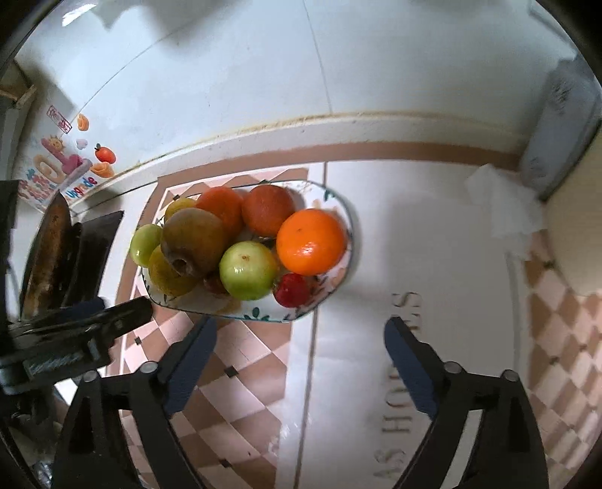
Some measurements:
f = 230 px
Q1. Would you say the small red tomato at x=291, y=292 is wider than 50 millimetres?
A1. nope

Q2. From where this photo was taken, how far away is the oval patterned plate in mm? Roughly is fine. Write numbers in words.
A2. two hundred forty-eight millimetres

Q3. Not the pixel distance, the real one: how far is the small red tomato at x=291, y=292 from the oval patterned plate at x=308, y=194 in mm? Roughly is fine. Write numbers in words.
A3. one hundred fifteen millimetres

